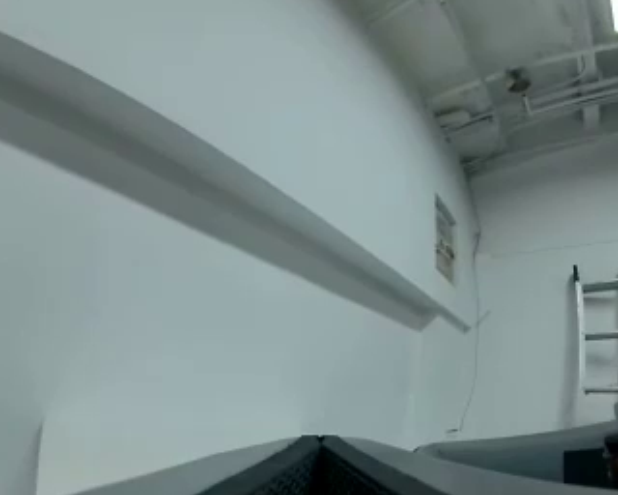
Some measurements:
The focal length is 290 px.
<question>What's the distance between pixel (174, 76) and pixel (570, 256), in m?</question>
<answer>around 2.71 m</answer>
<question>Pixel (358, 155) is how far from pixel (456, 370), in m?</question>
<answer>around 1.68 m</answer>
<question>How far apart are pixel (520, 331) and pixel (280, 91) in real space, point to point, in m?</question>
<answer>around 2.25 m</answer>
<question>What is the distance between the camera and pixel (280, 91), in m?</question>
<answer>around 0.98 m</answer>
<question>As seen in the photo, which lies farther from the camera: pixel (456, 370) or pixel (412, 221)?</question>
<answer>pixel (456, 370)</answer>
<question>What's the distance from my viewpoint to pixel (174, 76), in m?</question>
<answer>around 0.69 m</answer>
<question>Need depth of pixel (570, 256) from the camera. Give it in m.</question>
<answer>around 1.85 m</answer>
